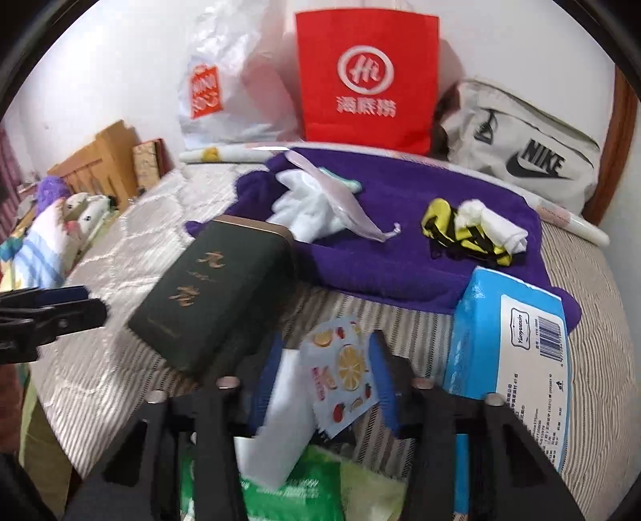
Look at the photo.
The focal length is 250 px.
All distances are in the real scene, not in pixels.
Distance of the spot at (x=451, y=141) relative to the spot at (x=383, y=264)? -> about 12.7 inches
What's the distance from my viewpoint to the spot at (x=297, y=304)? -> about 8.1 inches
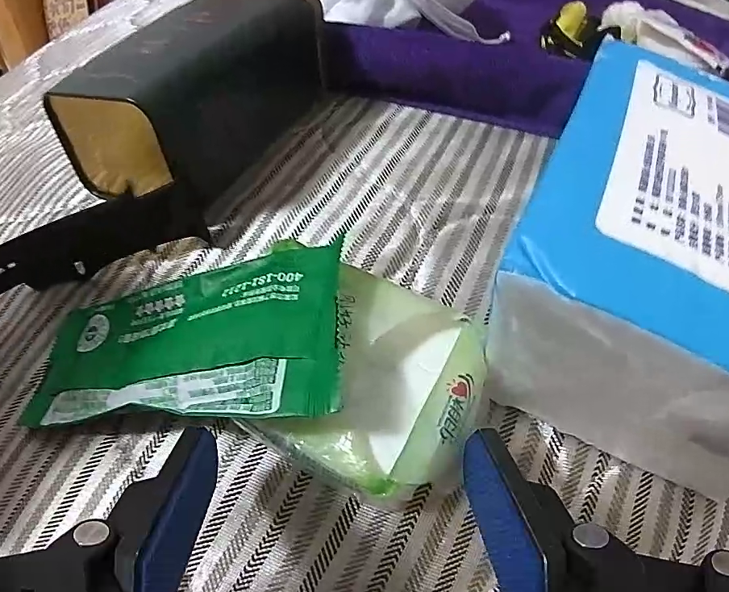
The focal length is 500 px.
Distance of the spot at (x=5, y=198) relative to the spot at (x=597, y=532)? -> about 12.3 inches
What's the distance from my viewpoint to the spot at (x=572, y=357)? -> about 4.2 inches
